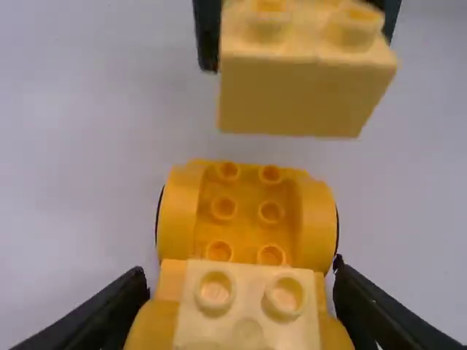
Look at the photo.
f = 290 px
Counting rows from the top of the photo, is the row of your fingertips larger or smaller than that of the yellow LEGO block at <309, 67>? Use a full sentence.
The row number is larger for the fingertips.

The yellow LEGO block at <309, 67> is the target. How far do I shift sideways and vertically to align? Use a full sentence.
The end effector points straight at the yellow LEGO block at <309, 67> after shifting 0.5 inches to the right and 2.7 inches up.

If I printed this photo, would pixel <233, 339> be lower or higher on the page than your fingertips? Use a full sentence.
In the photo, pixel <233, 339> appears lower than the fingertips.

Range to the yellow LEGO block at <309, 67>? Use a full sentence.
Seen from the camera, the yellow LEGO block at <309, 67> lies at a depth of 2.0 inches.

